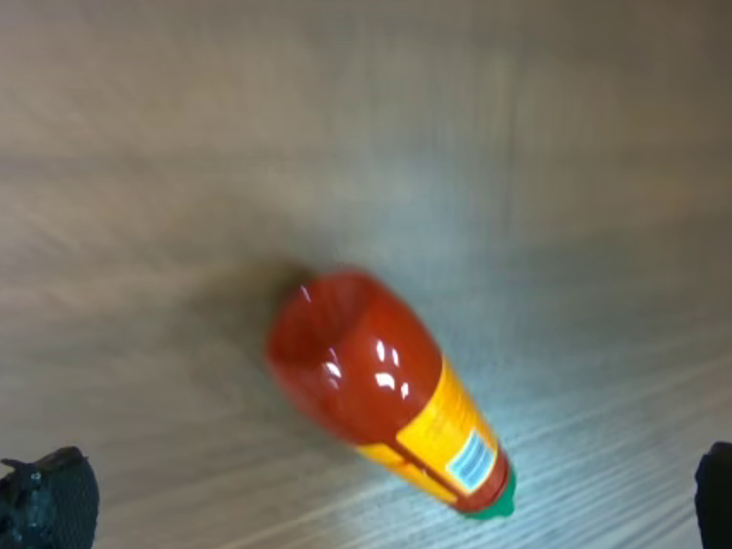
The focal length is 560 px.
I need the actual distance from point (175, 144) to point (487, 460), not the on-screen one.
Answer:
around 0.189 meters
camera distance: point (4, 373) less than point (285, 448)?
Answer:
yes
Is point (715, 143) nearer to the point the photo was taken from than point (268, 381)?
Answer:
no
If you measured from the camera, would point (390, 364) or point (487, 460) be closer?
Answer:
point (390, 364)
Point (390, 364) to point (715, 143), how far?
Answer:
around 0.317 meters
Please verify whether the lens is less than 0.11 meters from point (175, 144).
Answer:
no
